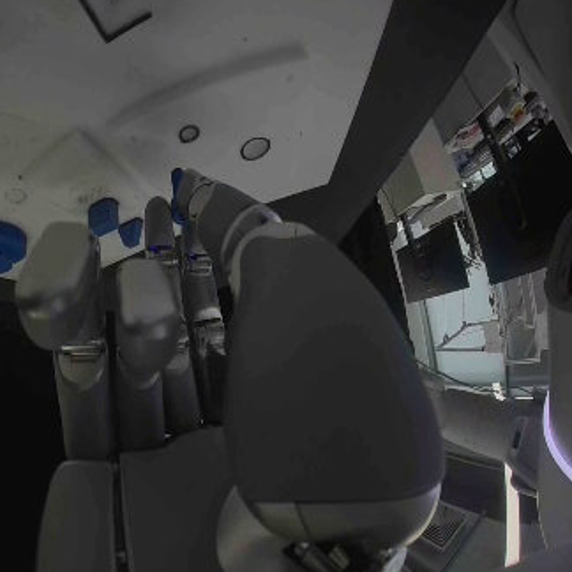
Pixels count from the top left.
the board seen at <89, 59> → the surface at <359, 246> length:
1.47 m.
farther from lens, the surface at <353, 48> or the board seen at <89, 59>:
The surface at <353, 48>.
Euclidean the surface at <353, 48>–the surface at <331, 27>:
0.02 m.
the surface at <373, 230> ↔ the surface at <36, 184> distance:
1.58 m.
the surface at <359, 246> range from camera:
1.43 m.
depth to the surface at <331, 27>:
0.09 m.
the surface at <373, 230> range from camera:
1.47 m.
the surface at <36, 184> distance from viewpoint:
0.09 m.
